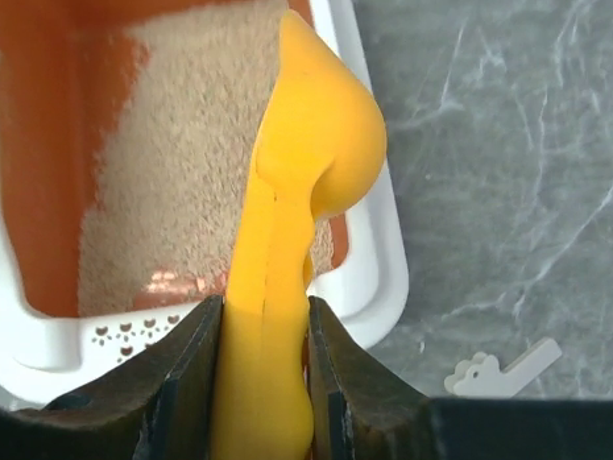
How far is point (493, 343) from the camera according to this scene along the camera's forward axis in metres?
0.45

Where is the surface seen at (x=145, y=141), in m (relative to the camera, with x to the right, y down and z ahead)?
(-0.148, -0.081, 0.470)

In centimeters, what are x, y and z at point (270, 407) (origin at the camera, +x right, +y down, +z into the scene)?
(-0.8, 4.0, 11.5)

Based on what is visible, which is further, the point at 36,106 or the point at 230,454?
the point at 36,106

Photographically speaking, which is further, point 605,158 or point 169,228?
point 605,158

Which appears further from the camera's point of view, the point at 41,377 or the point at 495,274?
the point at 495,274

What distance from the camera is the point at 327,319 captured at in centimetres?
12.3

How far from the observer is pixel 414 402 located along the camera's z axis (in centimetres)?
7.6

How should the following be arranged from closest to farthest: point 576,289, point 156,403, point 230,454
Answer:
point 156,403, point 230,454, point 576,289

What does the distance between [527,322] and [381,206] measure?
201 millimetres

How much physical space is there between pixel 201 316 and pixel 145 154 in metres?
0.38

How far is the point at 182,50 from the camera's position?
1.628ft

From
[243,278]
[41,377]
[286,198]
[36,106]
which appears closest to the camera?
[243,278]

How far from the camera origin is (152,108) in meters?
0.48

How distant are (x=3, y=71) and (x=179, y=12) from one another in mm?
189

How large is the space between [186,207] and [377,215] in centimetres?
19.1

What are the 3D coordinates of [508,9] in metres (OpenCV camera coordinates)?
(0.202, -0.221, 0.532)

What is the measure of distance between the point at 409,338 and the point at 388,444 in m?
0.42

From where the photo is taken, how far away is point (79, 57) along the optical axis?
495mm

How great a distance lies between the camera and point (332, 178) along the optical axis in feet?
0.57

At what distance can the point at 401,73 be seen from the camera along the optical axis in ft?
1.67

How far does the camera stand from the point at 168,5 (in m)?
0.50

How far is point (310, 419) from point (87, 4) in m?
0.48
